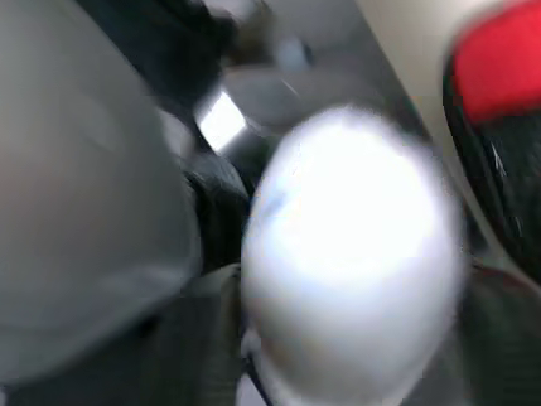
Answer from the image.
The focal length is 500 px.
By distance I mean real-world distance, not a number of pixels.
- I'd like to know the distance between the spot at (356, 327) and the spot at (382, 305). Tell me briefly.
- My estimate is 0.5 cm.
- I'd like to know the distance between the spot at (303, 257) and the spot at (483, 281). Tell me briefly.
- My estimate is 3.1 cm.
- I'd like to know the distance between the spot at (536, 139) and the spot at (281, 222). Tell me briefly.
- My estimate is 12.3 cm.
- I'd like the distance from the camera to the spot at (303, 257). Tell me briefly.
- 7.9 cm.
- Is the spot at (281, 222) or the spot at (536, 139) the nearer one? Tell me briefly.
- The spot at (281, 222) is nearer the lens.
